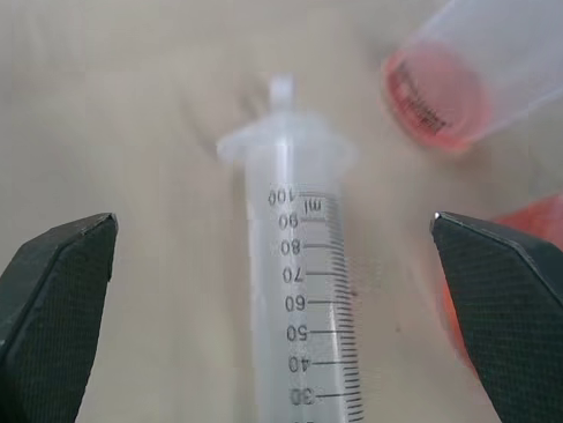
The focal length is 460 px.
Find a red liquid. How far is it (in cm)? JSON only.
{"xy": [449, 123], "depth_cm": 22.1}
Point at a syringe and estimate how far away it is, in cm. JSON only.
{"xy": [293, 157], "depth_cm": 17.3}
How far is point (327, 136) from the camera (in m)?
0.189
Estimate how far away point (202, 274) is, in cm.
16.1
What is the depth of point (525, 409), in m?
0.068
